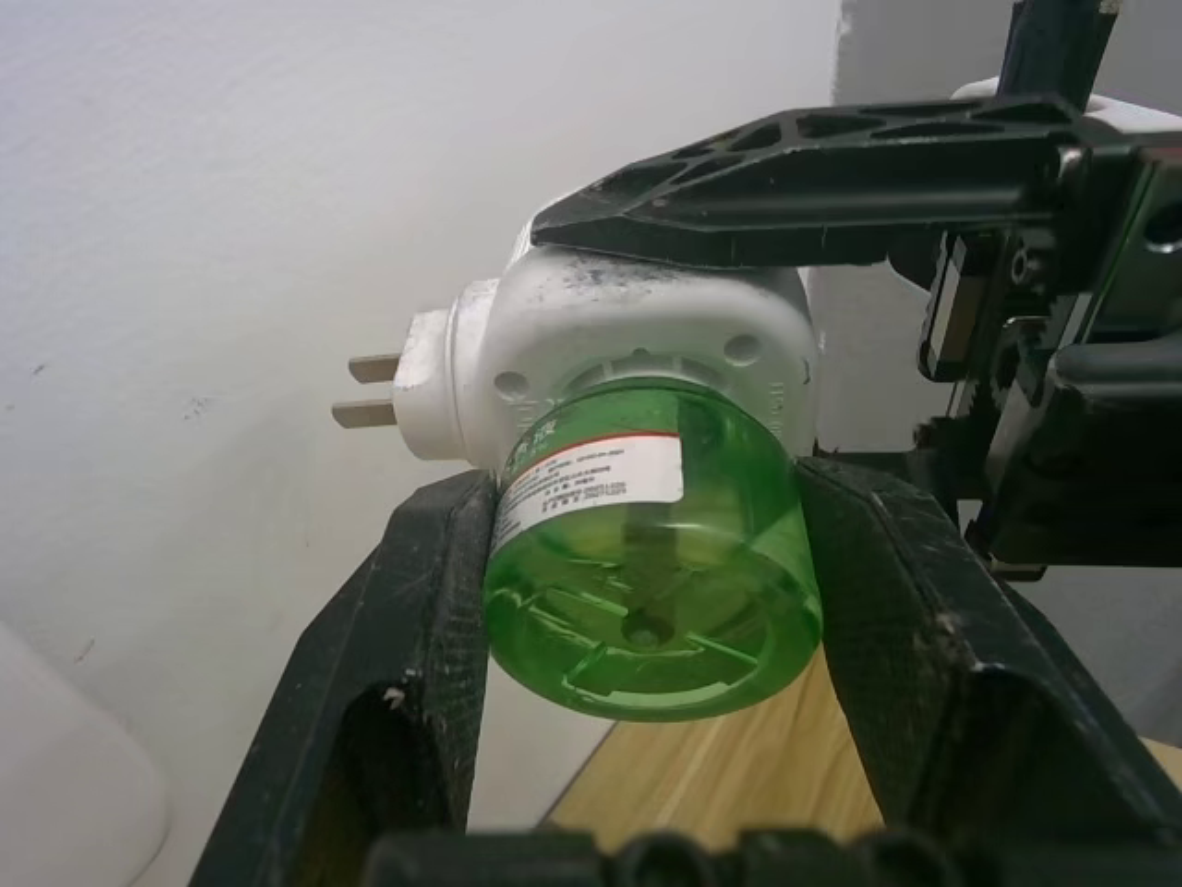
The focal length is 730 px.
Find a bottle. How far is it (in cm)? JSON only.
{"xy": [651, 583], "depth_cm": 8.6}
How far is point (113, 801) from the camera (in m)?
0.215
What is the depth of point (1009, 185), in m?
0.094
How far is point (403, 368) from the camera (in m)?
0.118
